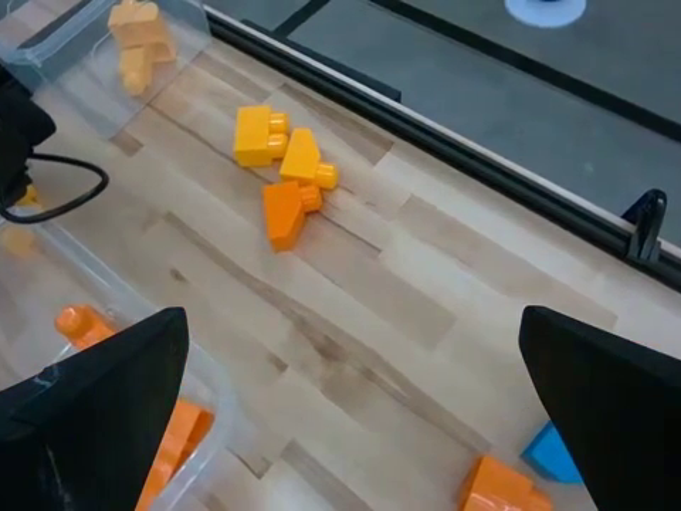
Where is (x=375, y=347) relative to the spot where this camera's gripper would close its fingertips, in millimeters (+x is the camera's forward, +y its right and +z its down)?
(318, 25, 66)

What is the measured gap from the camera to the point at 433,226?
0.477 meters

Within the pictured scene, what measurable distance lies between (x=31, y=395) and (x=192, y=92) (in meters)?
0.590

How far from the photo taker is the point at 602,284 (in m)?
0.437

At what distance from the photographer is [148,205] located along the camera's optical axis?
0.514m

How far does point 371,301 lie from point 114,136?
385mm

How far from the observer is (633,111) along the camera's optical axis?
1.565m

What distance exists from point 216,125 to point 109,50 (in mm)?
138

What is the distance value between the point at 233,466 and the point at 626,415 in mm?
374

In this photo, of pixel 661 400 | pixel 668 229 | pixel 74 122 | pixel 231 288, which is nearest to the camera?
pixel 661 400

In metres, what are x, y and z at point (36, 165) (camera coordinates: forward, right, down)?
(0.553, -0.379, -0.112)

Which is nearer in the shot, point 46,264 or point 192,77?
point 46,264

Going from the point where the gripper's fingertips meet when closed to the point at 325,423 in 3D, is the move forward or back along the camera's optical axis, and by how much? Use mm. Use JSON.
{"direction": "forward", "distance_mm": 291}

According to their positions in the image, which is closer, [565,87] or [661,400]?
[661,400]

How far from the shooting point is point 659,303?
1.396 ft

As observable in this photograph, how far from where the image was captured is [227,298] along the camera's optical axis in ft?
1.502

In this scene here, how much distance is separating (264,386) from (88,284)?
0.732 feet

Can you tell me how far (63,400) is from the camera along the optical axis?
6.1 centimetres

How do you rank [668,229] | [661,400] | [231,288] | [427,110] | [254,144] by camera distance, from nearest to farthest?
[661,400] → [231,288] → [254,144] → [668,229] → [427,110]

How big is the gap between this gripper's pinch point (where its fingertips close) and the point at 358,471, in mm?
317

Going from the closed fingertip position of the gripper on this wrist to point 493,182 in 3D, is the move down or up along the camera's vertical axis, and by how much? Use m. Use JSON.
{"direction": "up", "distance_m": 0.094}

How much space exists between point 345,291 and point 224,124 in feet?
0.871

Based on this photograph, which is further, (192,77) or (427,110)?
(427,110)

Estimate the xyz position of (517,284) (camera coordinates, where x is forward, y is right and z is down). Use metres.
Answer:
(0.444, 0.167, 0.028)

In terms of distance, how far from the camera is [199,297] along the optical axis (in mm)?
461

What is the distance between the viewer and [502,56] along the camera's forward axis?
1722 mm

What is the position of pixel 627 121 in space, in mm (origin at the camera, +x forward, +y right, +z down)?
(1550, 950, -444)
